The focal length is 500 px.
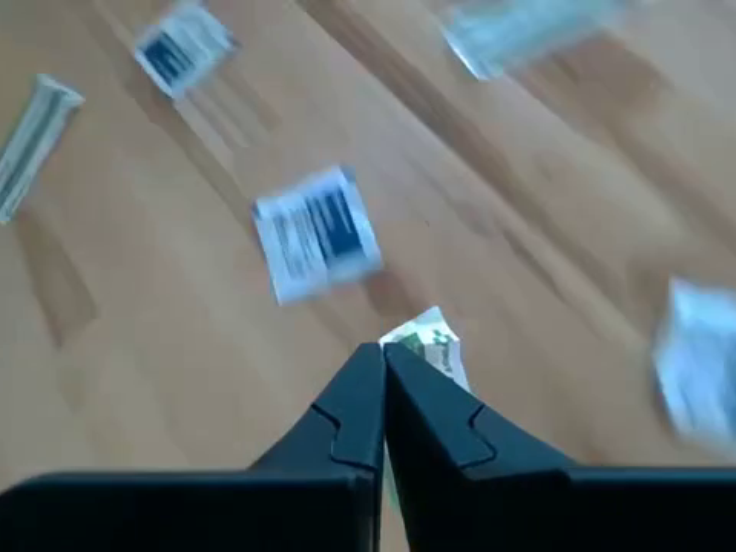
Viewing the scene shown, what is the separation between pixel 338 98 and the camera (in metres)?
0.249

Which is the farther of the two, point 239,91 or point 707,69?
point 239,91

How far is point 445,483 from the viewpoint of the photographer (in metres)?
0.063

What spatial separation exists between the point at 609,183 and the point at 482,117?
0.204ft

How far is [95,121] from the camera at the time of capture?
0.911ft

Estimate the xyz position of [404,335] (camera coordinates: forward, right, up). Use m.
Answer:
(0.217, 0.015, -0.025)

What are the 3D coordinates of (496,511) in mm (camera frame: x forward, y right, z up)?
(49, 12, -23)

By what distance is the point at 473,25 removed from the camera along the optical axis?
0.244 m

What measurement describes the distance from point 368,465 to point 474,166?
190mm

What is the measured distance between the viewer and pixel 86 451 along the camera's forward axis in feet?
0.763

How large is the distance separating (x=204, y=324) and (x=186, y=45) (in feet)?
0.532

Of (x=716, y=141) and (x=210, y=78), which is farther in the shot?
(x=210, y=78)

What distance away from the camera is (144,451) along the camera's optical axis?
8.94 inches

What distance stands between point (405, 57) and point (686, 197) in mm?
140

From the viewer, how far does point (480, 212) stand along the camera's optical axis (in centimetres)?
22.2

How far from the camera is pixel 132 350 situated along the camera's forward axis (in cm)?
24.0

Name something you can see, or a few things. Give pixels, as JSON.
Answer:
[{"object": "pale green strip", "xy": [431, 351]}]

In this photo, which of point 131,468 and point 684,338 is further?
point 131,468
